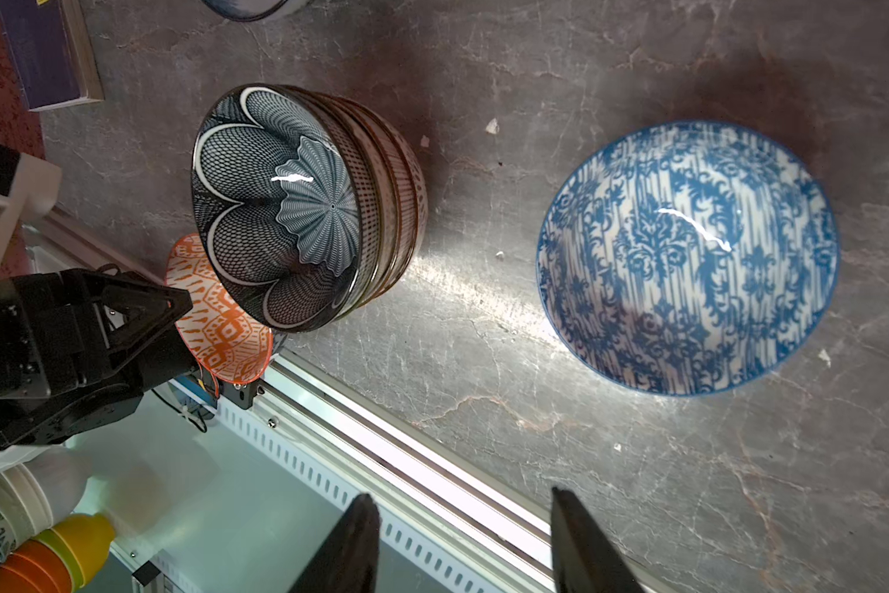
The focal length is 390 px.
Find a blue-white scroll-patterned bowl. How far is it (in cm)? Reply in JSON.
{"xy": [689, 259], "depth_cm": 21.4}
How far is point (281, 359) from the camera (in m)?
0.379
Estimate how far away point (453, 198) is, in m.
0.269
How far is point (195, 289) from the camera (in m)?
0.341
